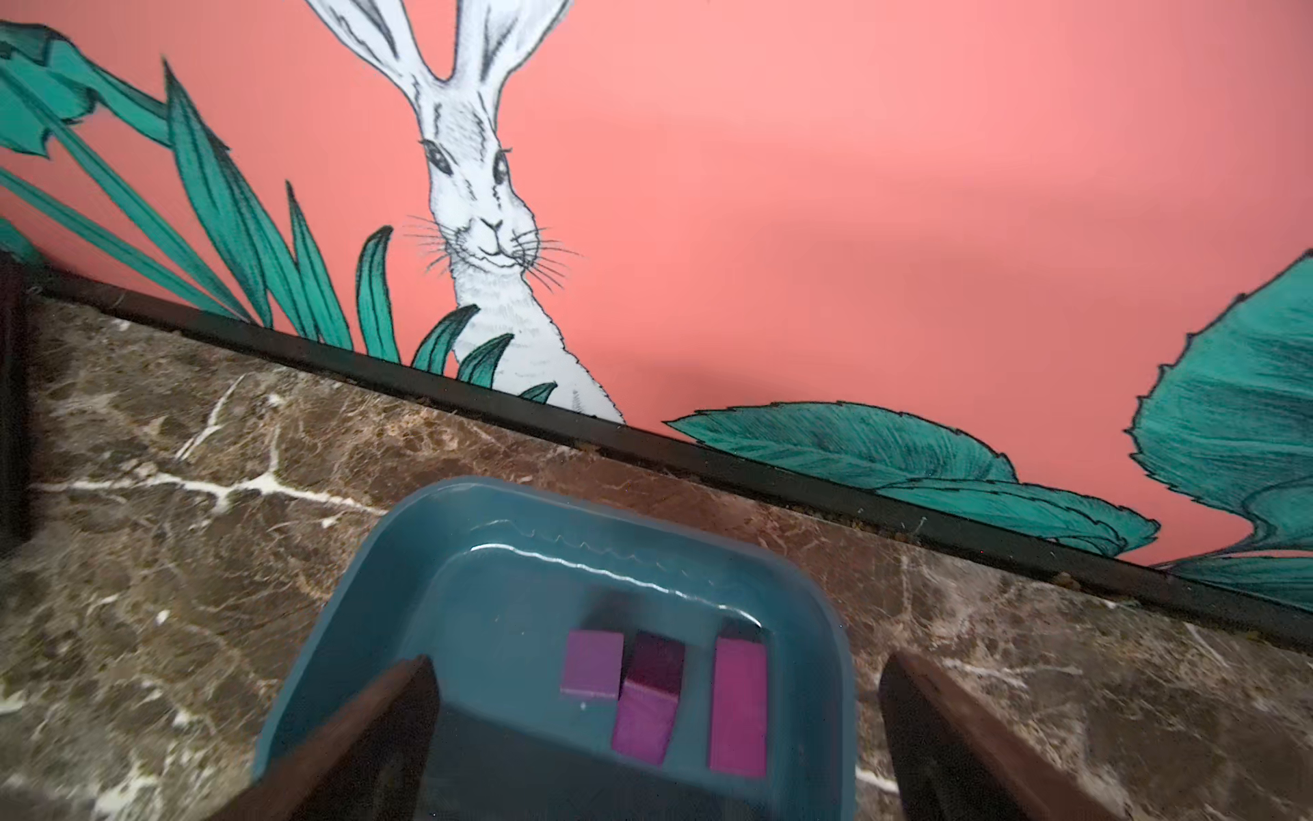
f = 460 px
Question: Give your best guess for how wide the purple brick seen at (736, 757) is. In centimeters, please.
Answer: Approximately 2.9cm.

Question: Width of the small purple cube seen at (595, 648) please. In centimeters, please.
Answer: Approximately 2.9cm.

